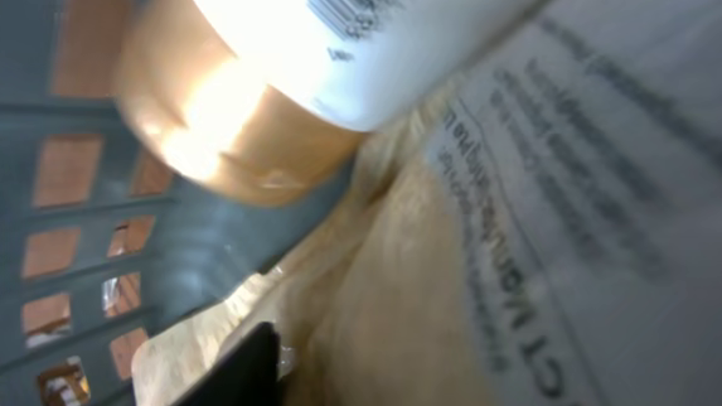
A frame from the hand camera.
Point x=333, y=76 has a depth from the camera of 67 millimeters.
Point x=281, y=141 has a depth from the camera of 75 millimeters.
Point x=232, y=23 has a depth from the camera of 63 millimeters.
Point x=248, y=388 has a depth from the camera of 66 millimeters.
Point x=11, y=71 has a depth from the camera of 83 millimeters.
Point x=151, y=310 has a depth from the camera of 164 millimeters.
